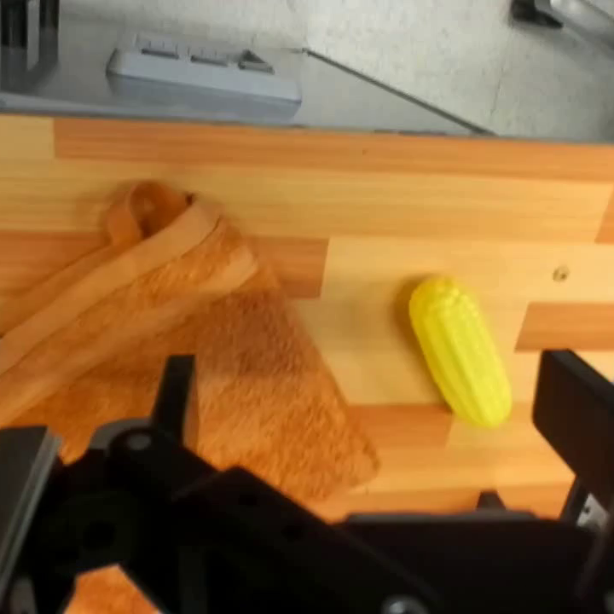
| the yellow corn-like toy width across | 3.3 cm |
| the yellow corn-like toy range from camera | 28.9 cm |
